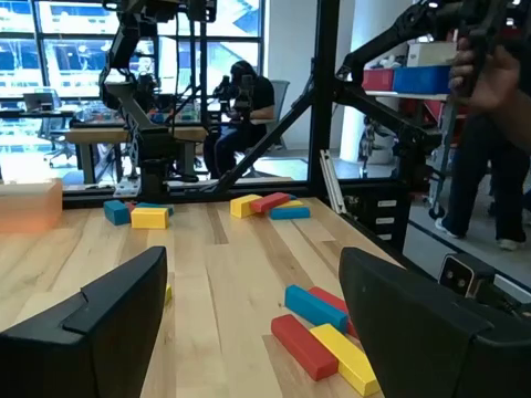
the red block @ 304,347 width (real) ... 2.6 centimetres
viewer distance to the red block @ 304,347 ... 32.5 centimetres
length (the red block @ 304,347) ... 7.2 centimetres
